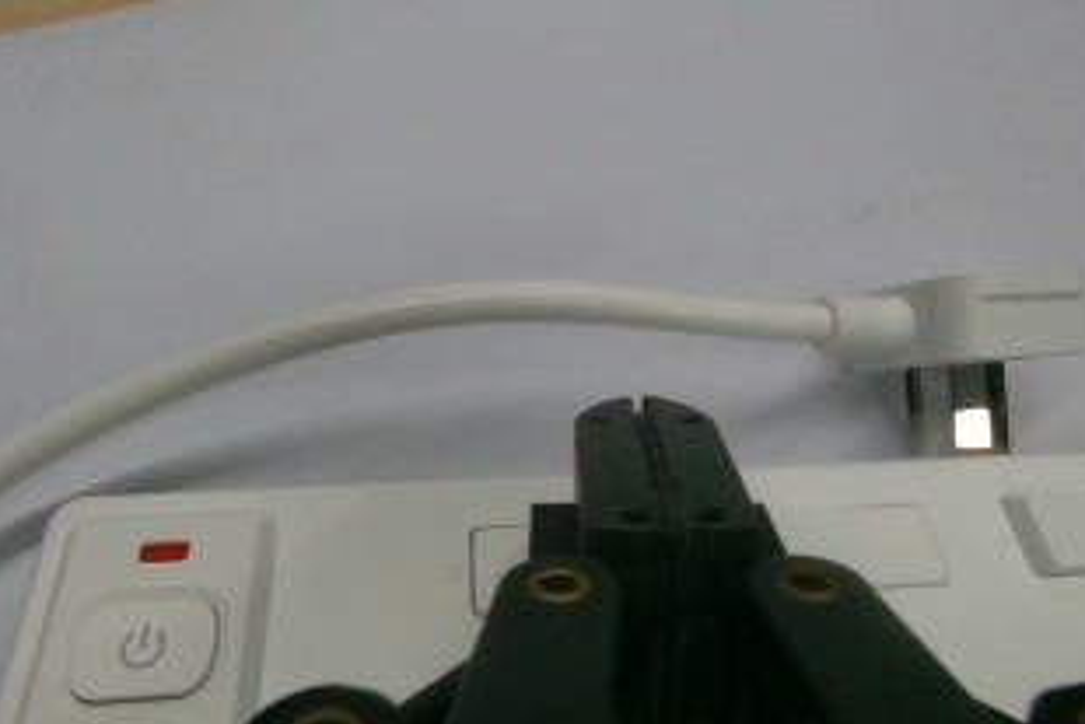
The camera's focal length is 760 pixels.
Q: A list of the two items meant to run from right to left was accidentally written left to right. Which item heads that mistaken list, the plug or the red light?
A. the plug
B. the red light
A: B
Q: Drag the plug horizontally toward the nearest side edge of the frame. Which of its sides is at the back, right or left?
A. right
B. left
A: B
